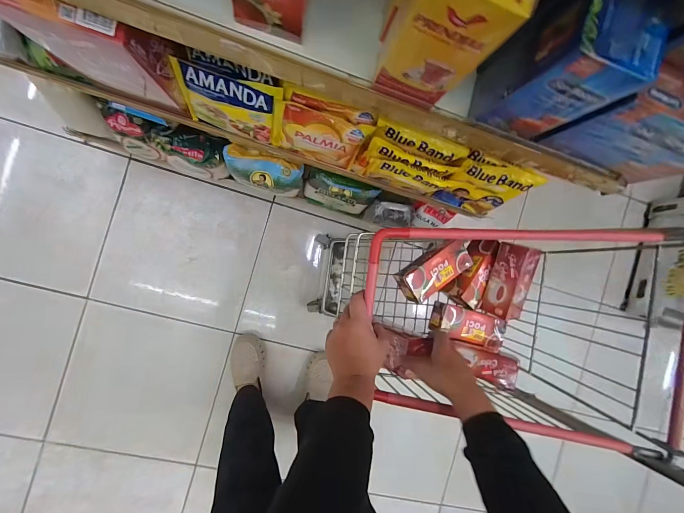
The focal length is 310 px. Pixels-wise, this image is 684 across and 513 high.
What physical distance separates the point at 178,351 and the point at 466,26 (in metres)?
1.164

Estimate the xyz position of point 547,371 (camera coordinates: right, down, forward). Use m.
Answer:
(0.372, 0.209, 0.561)

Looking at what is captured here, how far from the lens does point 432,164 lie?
45.8 centimetres

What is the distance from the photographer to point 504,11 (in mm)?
177

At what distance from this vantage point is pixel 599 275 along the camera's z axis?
1.108 meters

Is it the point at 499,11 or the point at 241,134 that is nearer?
the point at 499,11

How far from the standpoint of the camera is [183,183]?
0.871 metres

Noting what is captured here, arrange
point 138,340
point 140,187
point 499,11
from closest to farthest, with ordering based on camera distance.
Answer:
point 499,11 → point 140,187 → point 138,340

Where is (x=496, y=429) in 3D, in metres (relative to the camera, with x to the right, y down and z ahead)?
(0.165, 0.186, 0.331)

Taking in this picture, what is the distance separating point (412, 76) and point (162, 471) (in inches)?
48.25

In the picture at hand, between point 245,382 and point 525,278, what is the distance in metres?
0.731

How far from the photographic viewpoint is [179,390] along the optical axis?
1053 mm

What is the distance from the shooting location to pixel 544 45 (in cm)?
22.6

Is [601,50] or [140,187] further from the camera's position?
[140,187]

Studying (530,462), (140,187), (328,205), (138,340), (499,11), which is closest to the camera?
(499,11)

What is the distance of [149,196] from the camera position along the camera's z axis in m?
0.858

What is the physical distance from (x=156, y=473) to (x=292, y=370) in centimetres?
51.8

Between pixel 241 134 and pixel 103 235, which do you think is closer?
pixel 241 134

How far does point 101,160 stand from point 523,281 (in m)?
1.077

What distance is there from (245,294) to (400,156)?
2.148ft

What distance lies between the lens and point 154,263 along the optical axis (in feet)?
2.888

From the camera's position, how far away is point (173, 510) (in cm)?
92.4

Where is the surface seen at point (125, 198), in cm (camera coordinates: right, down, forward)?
(-59.8, -16.0, 85.6)
